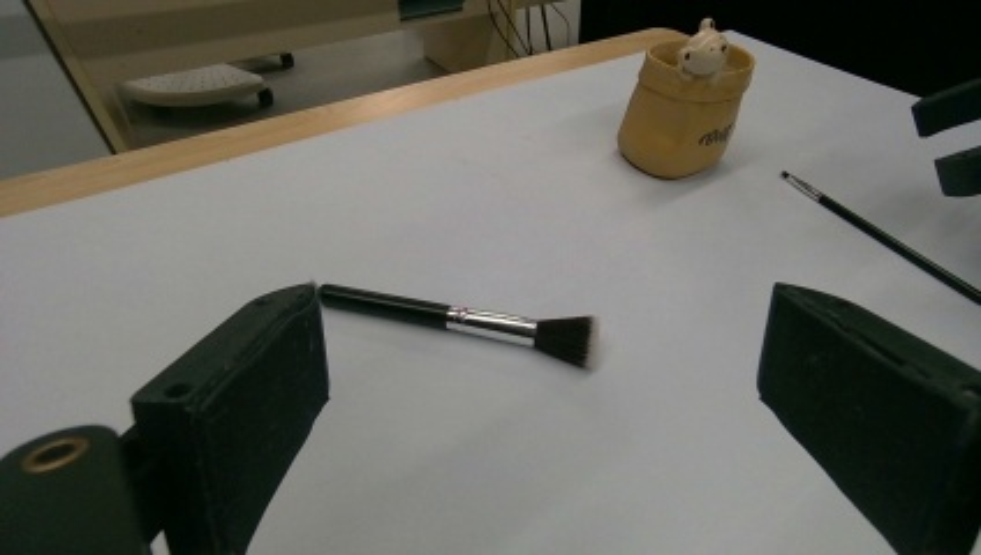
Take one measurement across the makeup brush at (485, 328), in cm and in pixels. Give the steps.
Actual size ~ 12.0 cm
Edges: (363, 313), (590, 342)
Size in pixels = sqrt((590 - 363)**2 + (342 - 313)**2) = 229 px
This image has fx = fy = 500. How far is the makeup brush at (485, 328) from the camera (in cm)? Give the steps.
Distance = focal length * actual size / size in pixels = 500 * 12.0 / 229 = 26.2 cm
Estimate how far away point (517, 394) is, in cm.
23.5
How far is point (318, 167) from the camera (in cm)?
37.4
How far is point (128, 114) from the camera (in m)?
1.685
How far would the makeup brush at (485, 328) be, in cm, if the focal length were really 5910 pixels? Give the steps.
Distance = focal length * actual size / size in pixels = 5910 * 12.0 / 229 = 309.7 cm
